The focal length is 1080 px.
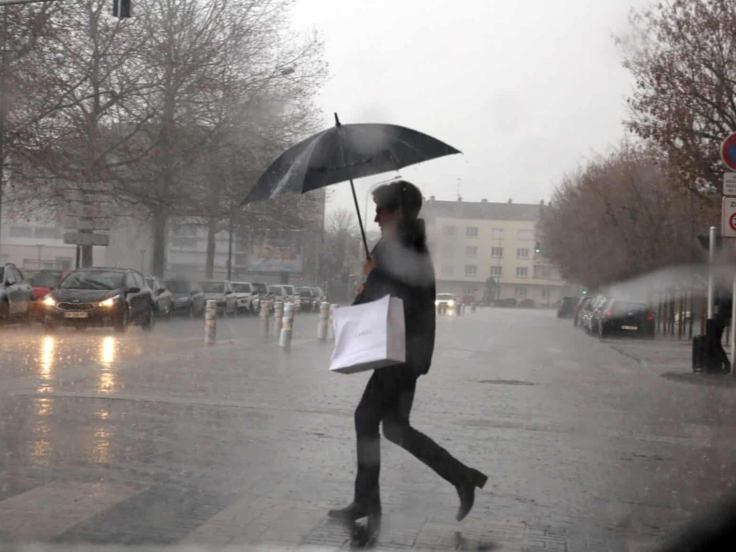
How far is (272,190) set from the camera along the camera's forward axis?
20.6 ft

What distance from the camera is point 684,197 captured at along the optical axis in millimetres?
26111

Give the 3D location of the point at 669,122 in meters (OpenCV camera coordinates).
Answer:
(6.45, -3.29, 23.09)

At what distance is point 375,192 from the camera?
576 cm

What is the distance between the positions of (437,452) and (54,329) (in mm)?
21464

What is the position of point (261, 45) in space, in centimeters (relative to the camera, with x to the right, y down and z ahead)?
(-410, -883, 4130)

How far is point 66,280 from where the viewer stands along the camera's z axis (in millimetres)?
26921

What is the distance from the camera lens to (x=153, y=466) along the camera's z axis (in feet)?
24.1

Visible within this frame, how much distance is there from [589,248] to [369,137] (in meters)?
49.9

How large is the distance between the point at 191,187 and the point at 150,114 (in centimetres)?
555

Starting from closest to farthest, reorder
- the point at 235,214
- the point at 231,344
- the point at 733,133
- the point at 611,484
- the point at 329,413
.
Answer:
the point at 611,484 < the point at 329,413 < the point at 733,133 < the point at 231,344 < the point at 235,214

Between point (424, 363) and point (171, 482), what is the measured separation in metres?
2.10

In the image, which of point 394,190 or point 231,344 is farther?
point 231,344

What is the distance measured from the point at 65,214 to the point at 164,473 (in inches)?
1188

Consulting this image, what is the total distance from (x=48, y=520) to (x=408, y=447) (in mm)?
1929

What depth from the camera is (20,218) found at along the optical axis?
171ft

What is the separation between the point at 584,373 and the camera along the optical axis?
723 inches

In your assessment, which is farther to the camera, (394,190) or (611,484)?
(611,484)

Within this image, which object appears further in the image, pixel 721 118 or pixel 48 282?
pixel 48 282

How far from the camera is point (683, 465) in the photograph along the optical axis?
826cm

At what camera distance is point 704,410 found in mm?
12595

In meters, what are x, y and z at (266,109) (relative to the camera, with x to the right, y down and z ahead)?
(-3.88, -6.34, 41.12)

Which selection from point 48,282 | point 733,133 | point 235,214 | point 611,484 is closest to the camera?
point 611,484
